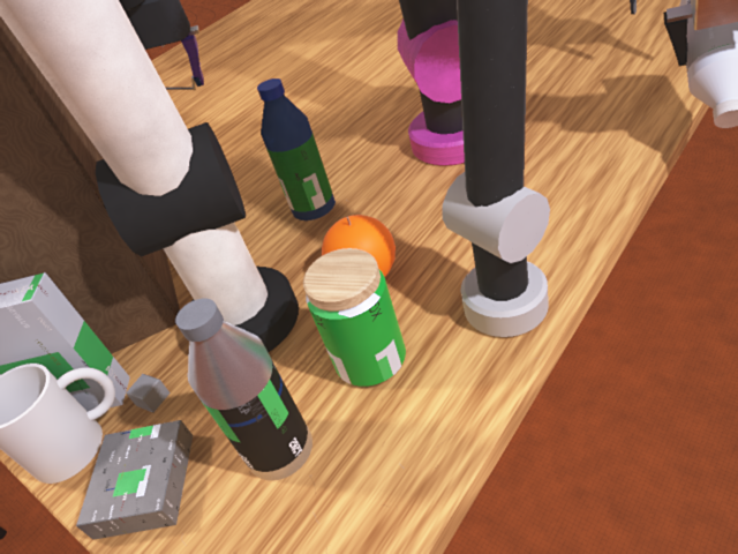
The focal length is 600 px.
1. Is the gap between the camera and the mug at 51,423 smaller than 200 mm? Return a boolean.
False
2. i need the depth for the jar at 355,316
(in millimeters)
Relative to the camera, the jar at 355,316 sits at a depth of 498 mm.
3. how far the box at 54,338 from the block at 148,392
(in millimeters)
distance from the box at 54,338 to the block at 148,392 is roughly 101 mm
